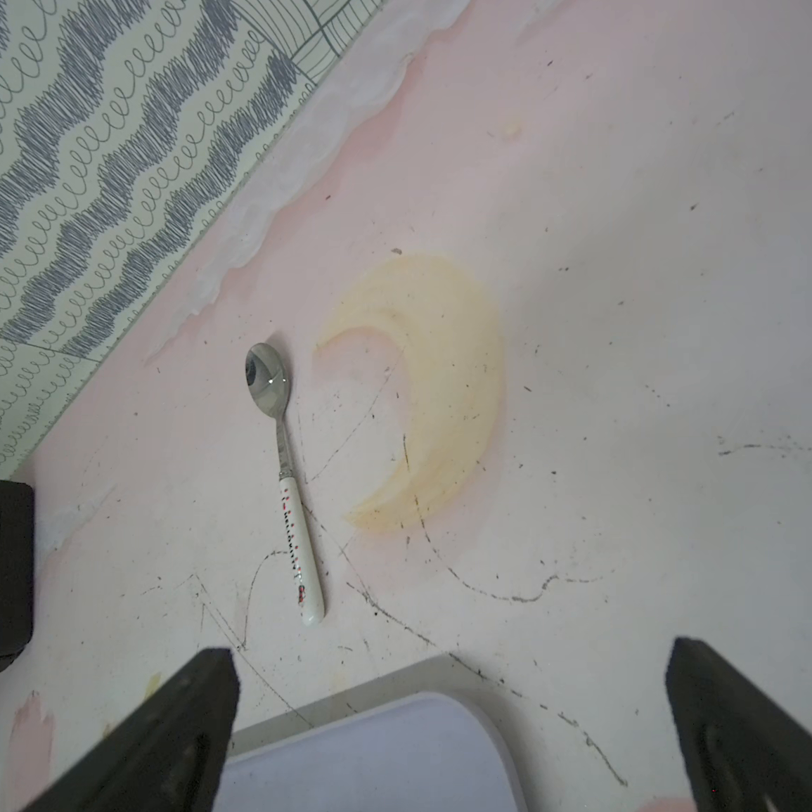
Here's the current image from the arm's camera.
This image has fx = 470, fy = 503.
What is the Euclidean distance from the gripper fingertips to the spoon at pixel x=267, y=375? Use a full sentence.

The spoon is located 26.5cm from the end effector's fingertips.

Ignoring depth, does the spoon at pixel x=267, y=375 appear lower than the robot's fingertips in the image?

No.

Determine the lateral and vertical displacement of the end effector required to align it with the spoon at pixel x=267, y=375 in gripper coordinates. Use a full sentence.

To center the spoon at pixel x=267, y=375 on the tool axis, the gripper moves 12.4cm to the left and 4.1cm down.

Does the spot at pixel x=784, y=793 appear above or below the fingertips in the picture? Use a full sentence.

In the picture, the spot at pixel x=784, y=793 is below the fingertips.

